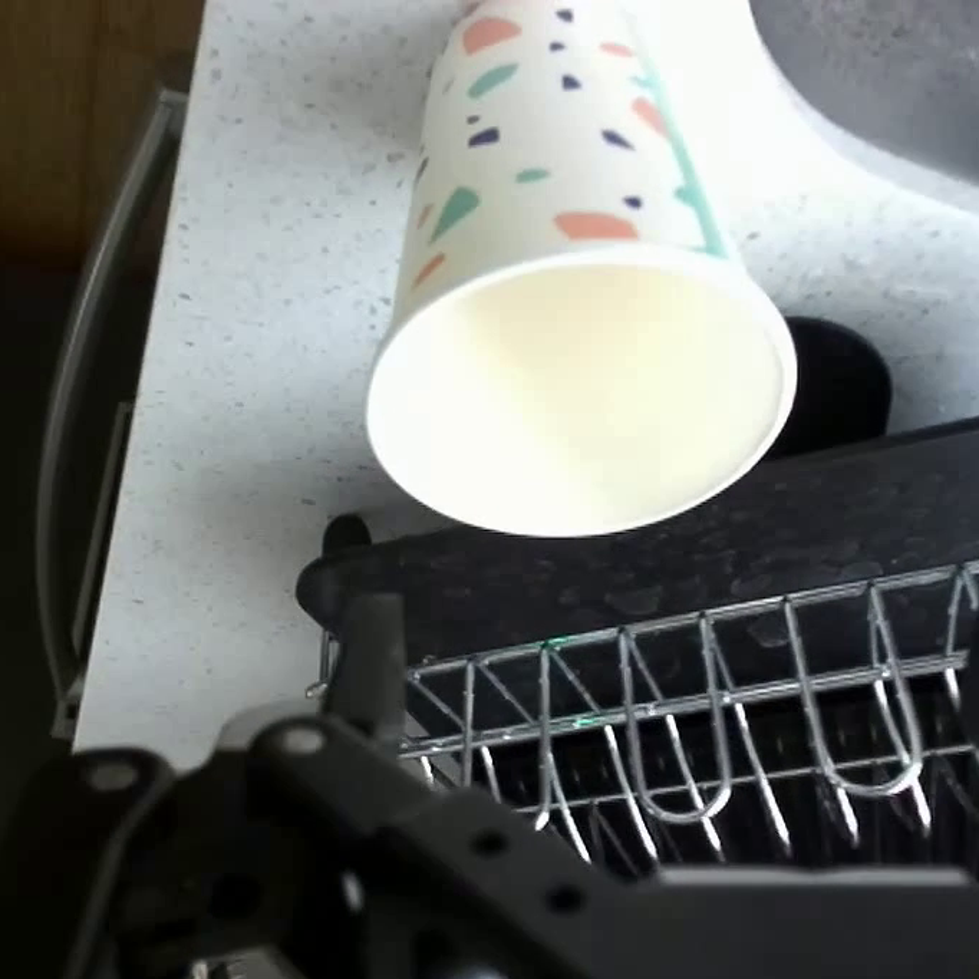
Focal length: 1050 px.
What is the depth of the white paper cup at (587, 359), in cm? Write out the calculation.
True size ≈ 10.9 cm
Opposite edges: (552, 536), (647, 59)
Size in pixels = √((647 − 552)² + (536 − 59)²) = 486 px
Distance from the camera = focal length × true size / size in pixels = 1050 × 10.9 / 486 = 23.5 cm
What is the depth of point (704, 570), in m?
0.373
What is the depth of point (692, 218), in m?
0.191
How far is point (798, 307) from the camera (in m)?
0.346
